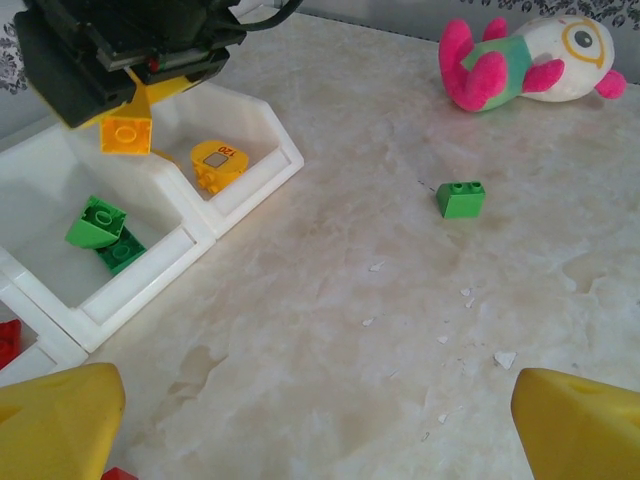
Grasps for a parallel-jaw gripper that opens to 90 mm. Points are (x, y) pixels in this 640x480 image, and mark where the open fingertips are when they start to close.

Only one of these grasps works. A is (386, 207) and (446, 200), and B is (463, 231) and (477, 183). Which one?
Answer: B

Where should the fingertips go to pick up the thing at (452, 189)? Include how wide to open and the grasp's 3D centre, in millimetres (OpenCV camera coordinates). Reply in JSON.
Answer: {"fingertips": [[448, 230], [466, 180]], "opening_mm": 72, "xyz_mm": [133, -36, 360]}

